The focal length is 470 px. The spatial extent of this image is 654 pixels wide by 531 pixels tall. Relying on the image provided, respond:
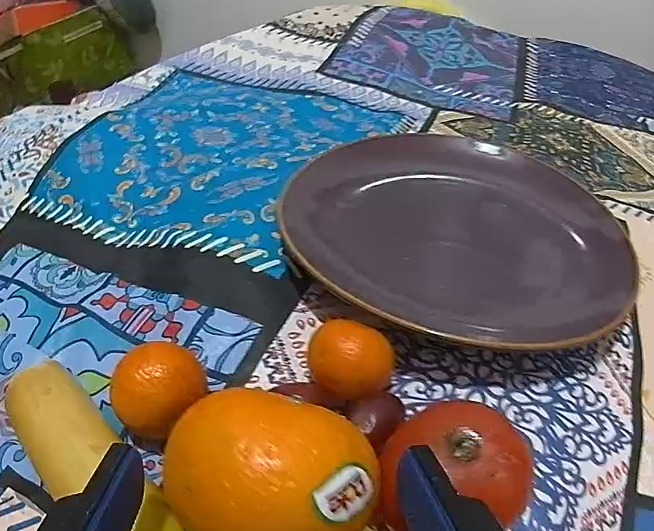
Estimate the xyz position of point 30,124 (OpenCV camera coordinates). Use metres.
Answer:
(-0.250, -0.134, 0.339)

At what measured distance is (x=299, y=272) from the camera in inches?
9.19

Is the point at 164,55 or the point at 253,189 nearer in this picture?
the point at 253,189

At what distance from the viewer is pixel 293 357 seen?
0.20 meters

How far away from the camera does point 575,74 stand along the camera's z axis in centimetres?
47.8

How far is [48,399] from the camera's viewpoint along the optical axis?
0.14m

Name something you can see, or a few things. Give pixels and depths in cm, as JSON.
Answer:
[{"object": "glossy purple glazed plate", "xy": [457, 240], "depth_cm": 24.8}, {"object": "big stickered orange", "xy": [274, 475], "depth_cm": 10.4}]

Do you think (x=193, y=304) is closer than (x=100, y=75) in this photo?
Yes

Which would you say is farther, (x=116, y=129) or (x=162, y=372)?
(x=116, y=129)

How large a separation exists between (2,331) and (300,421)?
0.18m

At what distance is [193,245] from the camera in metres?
0.24

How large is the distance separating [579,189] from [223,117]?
0.28 metres

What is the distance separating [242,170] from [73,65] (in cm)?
133.1

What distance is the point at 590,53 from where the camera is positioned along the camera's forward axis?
0.50 meters

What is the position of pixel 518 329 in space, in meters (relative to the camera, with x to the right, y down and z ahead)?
(0.082, 0.024, 0.188)

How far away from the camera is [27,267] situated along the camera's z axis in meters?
0.24

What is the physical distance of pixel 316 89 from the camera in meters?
0.44

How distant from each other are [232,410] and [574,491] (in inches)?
5.12
